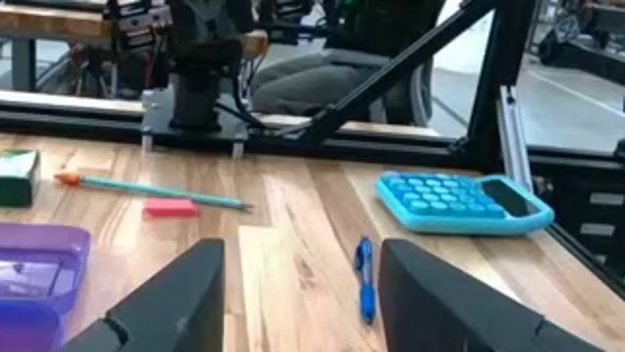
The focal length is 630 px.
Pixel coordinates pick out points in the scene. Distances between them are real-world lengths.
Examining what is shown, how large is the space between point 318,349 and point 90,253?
0.201m

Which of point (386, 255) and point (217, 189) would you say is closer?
point (386, 255)

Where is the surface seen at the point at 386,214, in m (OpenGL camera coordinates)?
(0.074, -0.040, -0.656)

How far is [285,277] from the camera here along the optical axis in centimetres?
50.8

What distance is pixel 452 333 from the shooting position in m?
0.078

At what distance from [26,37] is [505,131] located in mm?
1372

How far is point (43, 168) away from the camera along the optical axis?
25.06 inches

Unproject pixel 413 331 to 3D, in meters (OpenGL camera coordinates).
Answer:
(0.014, -0.021, -0.089)

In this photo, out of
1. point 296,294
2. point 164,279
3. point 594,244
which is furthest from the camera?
point 594,244

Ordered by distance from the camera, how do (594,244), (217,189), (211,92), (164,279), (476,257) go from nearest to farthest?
(164,279) → (476,257) → (217,189) → (211,92) → (594,244)

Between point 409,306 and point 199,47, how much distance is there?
66.2 centimetres

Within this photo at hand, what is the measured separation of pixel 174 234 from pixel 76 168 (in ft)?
0.569

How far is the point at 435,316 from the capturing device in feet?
0.270

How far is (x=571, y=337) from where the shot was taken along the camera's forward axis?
2.91 inches

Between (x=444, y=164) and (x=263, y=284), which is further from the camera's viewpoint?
(x=444, y=164)

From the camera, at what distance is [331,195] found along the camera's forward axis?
681 mm

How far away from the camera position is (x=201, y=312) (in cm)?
7.6

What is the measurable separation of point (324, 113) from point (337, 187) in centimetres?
11.6

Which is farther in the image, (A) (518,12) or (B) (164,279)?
(A) (518,12)

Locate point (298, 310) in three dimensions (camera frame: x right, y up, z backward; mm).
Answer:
(-11, -98, -467)

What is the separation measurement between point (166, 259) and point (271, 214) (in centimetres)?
13.8

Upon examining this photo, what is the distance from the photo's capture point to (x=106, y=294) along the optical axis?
446 millimetres

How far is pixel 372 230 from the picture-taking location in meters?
0.616
